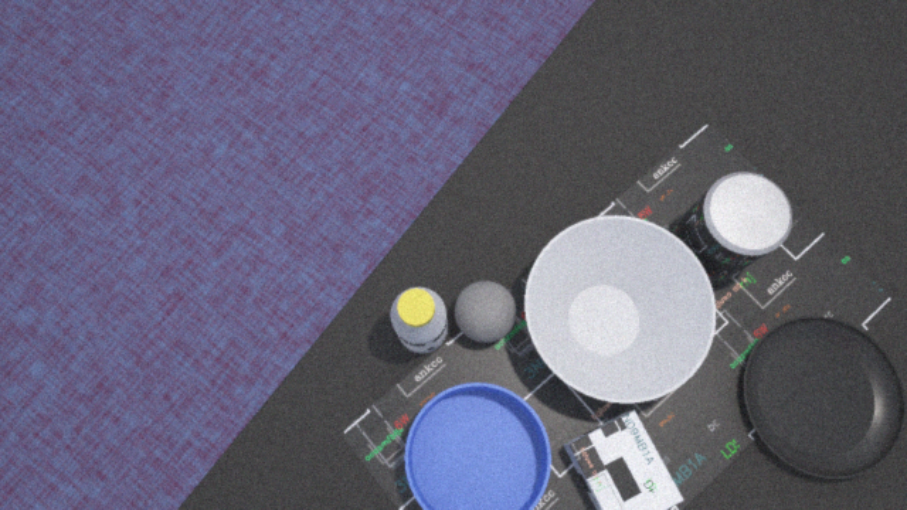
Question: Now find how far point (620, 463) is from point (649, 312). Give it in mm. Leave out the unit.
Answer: 144

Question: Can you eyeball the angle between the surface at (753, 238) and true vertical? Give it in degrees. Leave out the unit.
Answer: 90

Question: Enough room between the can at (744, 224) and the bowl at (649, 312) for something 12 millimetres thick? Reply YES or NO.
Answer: NO

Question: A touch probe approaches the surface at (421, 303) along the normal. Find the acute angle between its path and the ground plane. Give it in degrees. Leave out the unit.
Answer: 90

